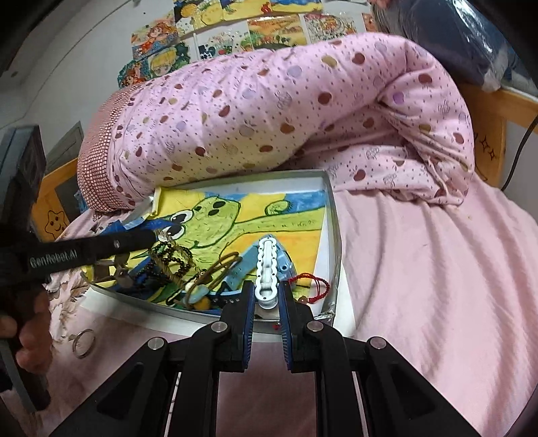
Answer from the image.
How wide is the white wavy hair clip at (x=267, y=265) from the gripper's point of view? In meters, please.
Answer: Somewhere near 0.013 meters.
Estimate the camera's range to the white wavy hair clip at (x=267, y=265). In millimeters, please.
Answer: It's 133 millimeters away.
